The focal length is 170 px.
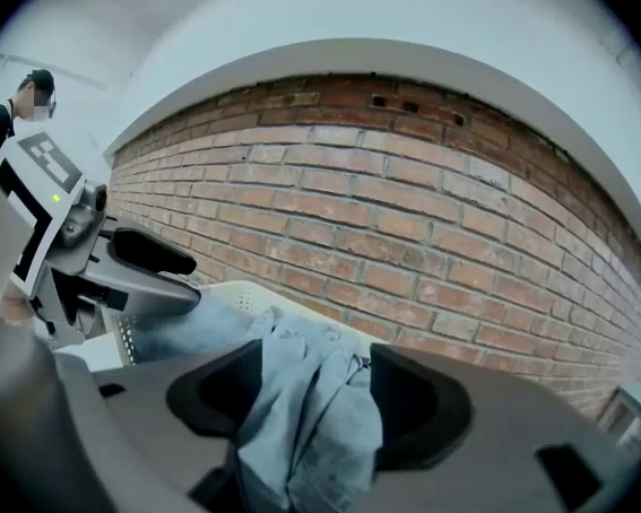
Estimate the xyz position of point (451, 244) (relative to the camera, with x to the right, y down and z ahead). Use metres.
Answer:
(0.267, -0.026, 0.299)

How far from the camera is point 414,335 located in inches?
12.84

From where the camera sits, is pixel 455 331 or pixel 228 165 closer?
pixel 455 331

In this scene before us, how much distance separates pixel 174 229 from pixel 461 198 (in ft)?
2.87

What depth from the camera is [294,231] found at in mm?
391

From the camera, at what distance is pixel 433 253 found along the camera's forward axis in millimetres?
311

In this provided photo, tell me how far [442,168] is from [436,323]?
33.0 cm

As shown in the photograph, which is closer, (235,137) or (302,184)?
(302,184)

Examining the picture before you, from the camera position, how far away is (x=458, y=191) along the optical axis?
288 mm

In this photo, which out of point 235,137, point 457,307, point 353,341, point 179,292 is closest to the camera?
point 179,292

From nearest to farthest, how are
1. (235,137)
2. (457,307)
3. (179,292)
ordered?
(179,292)
(457,307)
(235,137)

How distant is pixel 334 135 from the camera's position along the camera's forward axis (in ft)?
1.15

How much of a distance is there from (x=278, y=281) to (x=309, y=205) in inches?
7.79

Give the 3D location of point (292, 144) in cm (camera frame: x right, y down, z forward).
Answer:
(-7.0, -28.1, 38.1)

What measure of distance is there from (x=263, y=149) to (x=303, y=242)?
10.92 inches

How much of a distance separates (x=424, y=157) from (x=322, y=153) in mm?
224

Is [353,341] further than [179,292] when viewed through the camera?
Yes

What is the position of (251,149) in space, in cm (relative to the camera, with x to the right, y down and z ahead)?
(-19.0, -29.8, 41.3)

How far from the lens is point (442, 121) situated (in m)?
0.28

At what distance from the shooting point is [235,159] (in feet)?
1.41

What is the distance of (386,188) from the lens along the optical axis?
330 mm

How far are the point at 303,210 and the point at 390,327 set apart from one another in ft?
1.06

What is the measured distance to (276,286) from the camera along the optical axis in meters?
0.41
